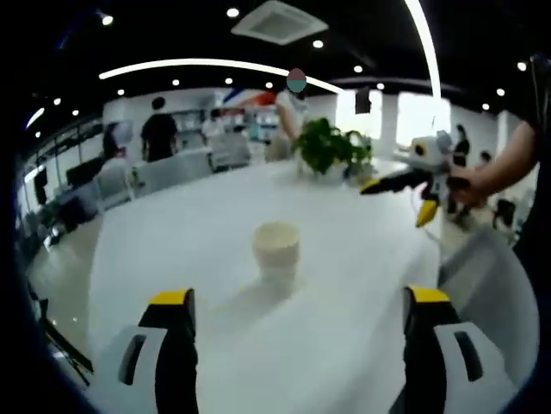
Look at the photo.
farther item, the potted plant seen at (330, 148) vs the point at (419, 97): point at (419, 97)
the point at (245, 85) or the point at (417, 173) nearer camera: point at (417, 173)
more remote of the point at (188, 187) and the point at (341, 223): point at (188, 187)
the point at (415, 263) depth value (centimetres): 36.8
